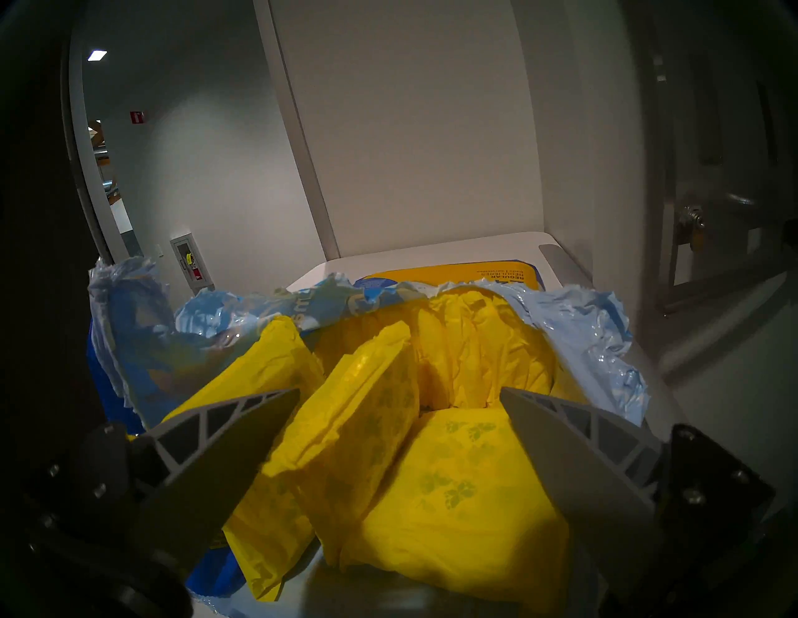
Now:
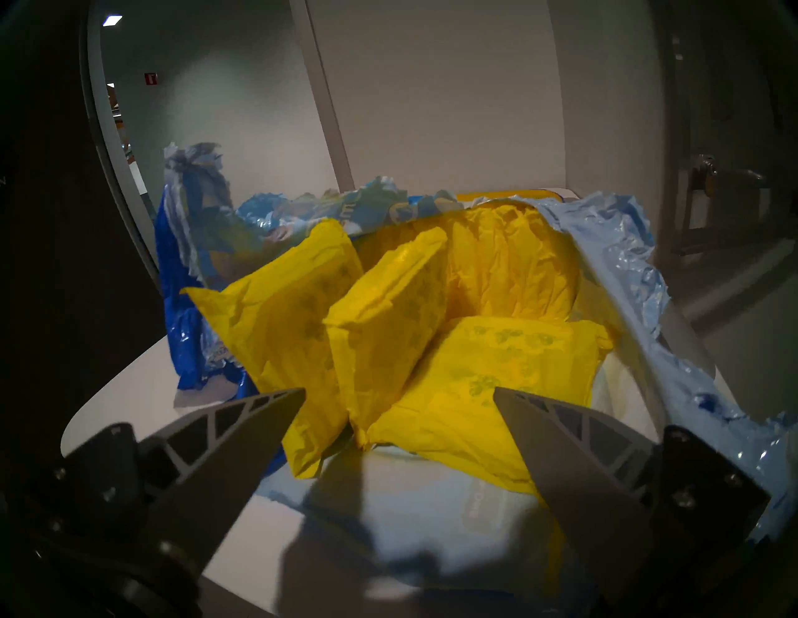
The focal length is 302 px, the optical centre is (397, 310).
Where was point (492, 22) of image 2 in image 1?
[465, 68]
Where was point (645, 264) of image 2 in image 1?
[625, 365]
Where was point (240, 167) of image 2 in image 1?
[226, 208]
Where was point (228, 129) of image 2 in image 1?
[214, 171]
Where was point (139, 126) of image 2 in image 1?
[126, 163]
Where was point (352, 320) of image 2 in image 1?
[289, 467]
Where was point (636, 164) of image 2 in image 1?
[615, 214]
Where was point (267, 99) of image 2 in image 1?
[252, 141]
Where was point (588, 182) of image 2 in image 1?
[566, 228]
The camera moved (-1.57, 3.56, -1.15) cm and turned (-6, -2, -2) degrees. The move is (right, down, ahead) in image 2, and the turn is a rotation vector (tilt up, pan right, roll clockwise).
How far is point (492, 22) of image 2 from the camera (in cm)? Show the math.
Match in image 1: (465, 68)
Lens distortion: too large to triangulate
Depth by eye ≈ 44.0 cm
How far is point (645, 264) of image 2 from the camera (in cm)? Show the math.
Match in image 1: (625, 365)
Lens distortion: too large to triangulate
Depth by eye ≈ 12.9 cm
